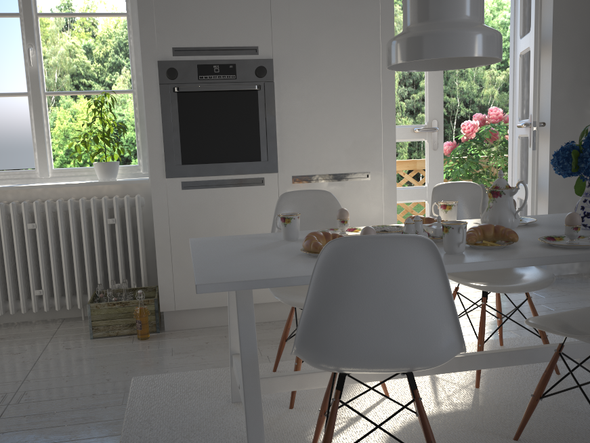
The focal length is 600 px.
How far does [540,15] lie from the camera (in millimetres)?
3802

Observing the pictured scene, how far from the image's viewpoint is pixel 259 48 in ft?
10.6

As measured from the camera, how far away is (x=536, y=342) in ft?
9.59

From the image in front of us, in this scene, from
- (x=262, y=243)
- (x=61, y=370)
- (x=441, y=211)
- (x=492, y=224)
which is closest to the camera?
(x=492, y=224)

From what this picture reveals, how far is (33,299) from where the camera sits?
3.49 metres

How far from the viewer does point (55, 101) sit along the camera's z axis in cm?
1111

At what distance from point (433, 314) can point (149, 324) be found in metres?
2.20

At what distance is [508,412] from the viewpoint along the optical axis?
2.19 m

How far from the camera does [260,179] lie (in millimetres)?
3306

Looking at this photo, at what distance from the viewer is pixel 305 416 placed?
2.22m

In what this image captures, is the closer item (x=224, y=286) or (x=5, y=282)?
(x=224, y=286)

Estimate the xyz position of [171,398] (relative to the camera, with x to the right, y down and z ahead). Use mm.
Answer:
(-501, 719, 2416)

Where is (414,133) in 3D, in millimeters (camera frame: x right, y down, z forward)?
(856, -626, 4313)

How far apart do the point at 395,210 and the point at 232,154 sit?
0.99 meters

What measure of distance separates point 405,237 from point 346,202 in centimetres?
207

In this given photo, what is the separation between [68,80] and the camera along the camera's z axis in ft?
36.8

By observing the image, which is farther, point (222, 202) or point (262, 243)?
point (222, 202)

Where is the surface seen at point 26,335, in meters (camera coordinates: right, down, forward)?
(-1.52, 0.65, 3.36)

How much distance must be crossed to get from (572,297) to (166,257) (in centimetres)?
248

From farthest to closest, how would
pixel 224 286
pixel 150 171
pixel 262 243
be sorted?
pixel 150 171 → pixel 262 243 → pixel 224 286

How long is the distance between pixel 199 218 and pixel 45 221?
1042 mm

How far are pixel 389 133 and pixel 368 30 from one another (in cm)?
58

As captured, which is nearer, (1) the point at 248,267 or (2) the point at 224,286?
(2) the point at 224,286
